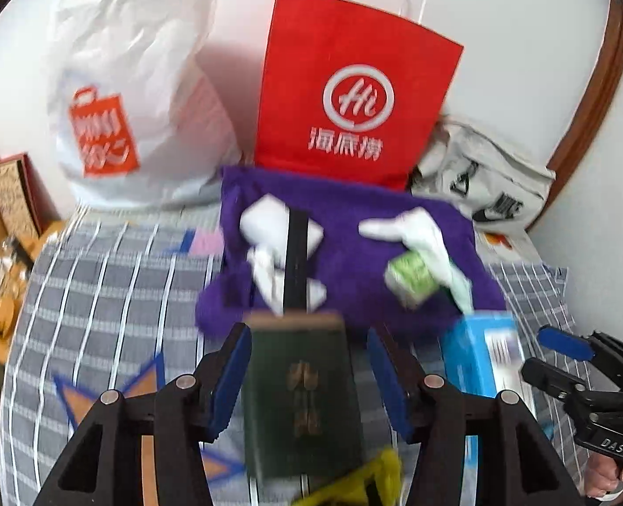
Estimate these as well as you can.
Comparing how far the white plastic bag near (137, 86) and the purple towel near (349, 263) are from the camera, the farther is the purple towel.
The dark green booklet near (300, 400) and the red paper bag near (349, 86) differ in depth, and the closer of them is the dark green booklet.
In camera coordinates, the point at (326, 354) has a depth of 18.0 centimetres.
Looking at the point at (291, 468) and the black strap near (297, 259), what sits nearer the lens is the point at (291, 468).
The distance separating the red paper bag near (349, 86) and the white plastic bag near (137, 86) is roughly 22.1 centimetres.
